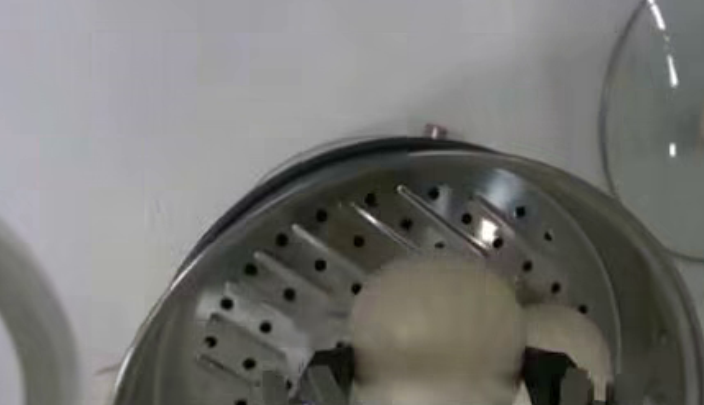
Operator: In this image, is the surface at column 404, row 92 over 60 centimetres away from the camera?
Robot: No
Operator: I need to know: is the surface at column 38, row 392 over 30 centimetres from the camera?
Robot: Yes
Operator: Can you tell me whether the surface at column 370, row 245 or the surface at column 545, row 105 is closer to the camera?
Robot: The surface at column 370, row 245
Operator: How far does the camera sit from the surface at column 41, row 64? Roughly is fine. Don't use digits.
Robot: Forty centimetres
Operator: How far does the surface at column 91, row 168 lie from the point of view of this shot? Roughly is fine. Don't use digits.
Robot: Forty-two centimetres
Operator: How far apart are the surface at column 370, row 245 and the surface at column 38, row 392 in real space, point to point? Roughly is fine. Don't use digits.
Robot: Thirty-two centimetres
Operator: From the camera, how far is the surface at column 100, row 273? Roughly is fine. Don't use digits.
Robot: Forty-three centimetres
